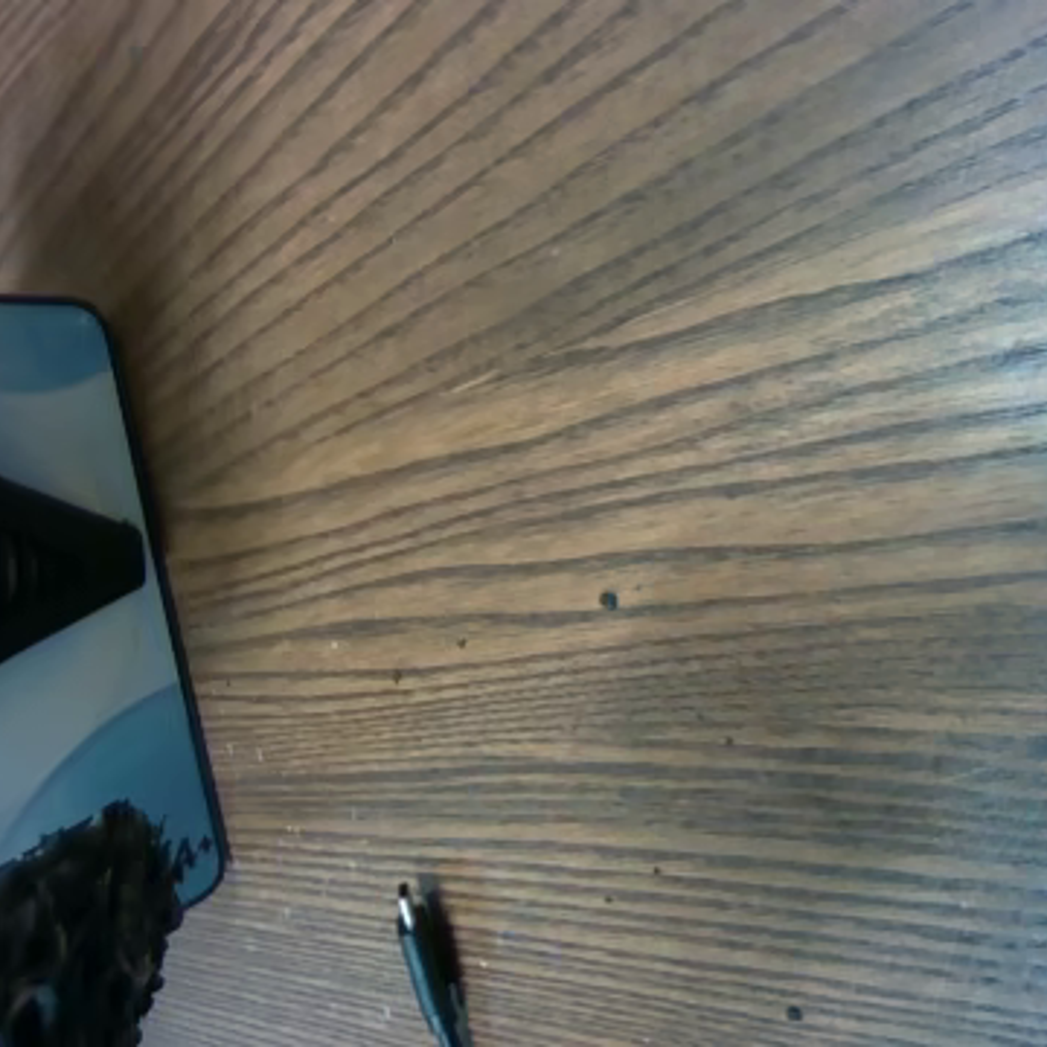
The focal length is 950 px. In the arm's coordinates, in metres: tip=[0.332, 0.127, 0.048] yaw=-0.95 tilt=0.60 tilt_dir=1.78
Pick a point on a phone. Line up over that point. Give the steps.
Phone: at (62, 737)
Going straight down, the gripper lands at: (855, 680)
Gap right in the picture ~ -0.180 m
Gap up in the picture ~ -0.042 m
Picture right, in the arm's axes = (cos(yaw), sin(yaw)) = (cos(-0.95), sin(-0.95)) = (0.582, -0.813)
Picture up, in the arm's axes = (-sin(yaw), cos(yaw)) = (0.813, 0.582)
Move = gap right * picture right + gap up * picture up = -0.180 * (0.582, -0.813) + (-0.042) * (0.813, 0.582) = (-0.139, 0.122) m
Goal = tip + move = (0.332, 0.127) + (-0.139, 0.122) = (0.193, 0.249) m
Distance to move = sqrt((-0.139)**2 + 0.122**2) = 0.185 m
Already lined up (within 0.02 m)? 0.185 >= 0.02, so no
